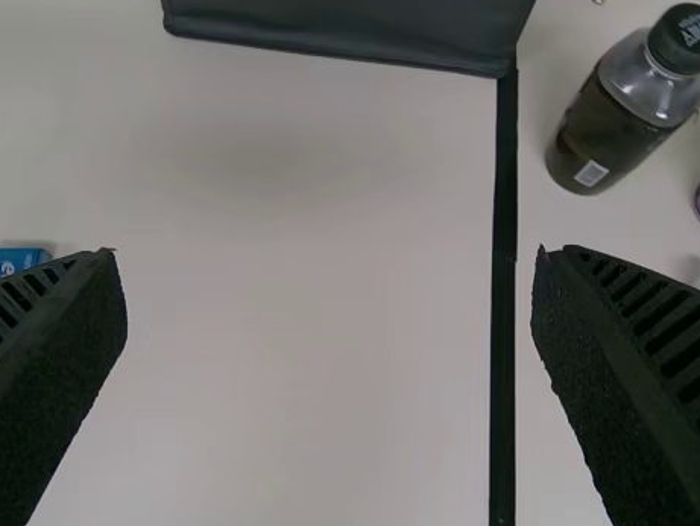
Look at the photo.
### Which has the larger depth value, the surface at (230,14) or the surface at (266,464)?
surface at (230,14)

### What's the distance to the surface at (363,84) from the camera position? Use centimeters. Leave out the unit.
50.1

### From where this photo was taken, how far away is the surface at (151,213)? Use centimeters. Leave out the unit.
45.6

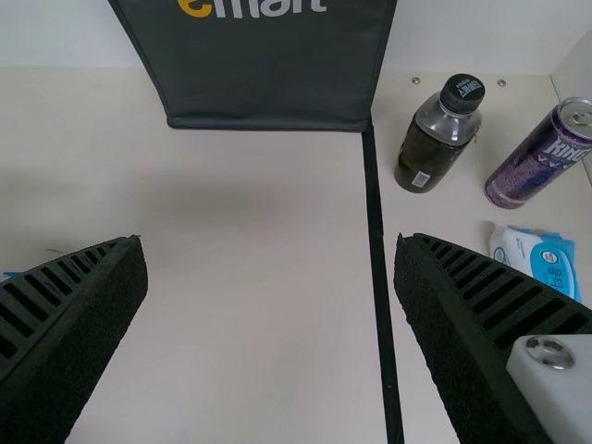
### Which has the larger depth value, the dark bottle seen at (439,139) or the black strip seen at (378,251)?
black strip

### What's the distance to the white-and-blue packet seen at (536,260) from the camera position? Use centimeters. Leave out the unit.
40.3

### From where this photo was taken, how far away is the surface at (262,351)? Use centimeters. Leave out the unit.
41.3

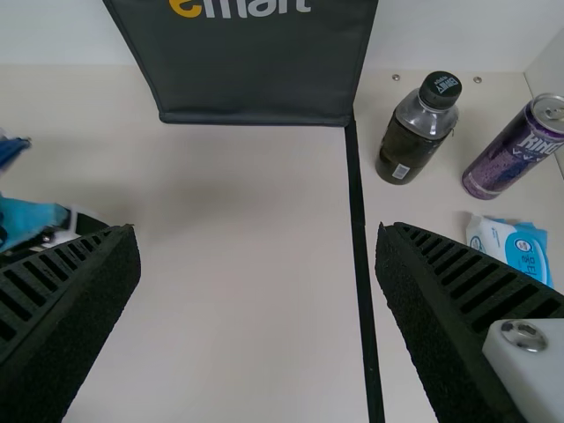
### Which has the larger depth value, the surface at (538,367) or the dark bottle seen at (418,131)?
dark bottle seen at (418,131)

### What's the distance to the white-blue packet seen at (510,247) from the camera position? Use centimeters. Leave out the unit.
40.4

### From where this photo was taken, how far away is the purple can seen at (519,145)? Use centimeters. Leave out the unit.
39.2

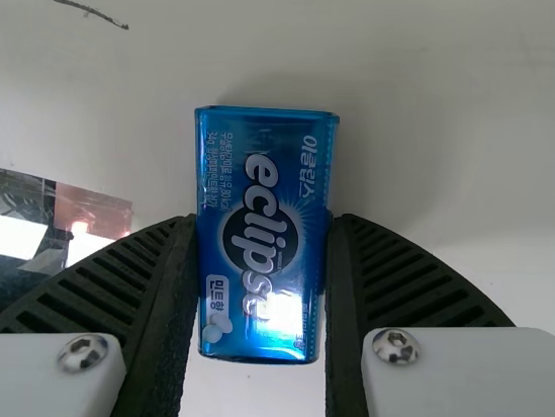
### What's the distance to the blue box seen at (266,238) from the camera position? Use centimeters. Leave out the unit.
10.9

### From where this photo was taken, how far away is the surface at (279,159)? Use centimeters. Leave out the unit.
10.0

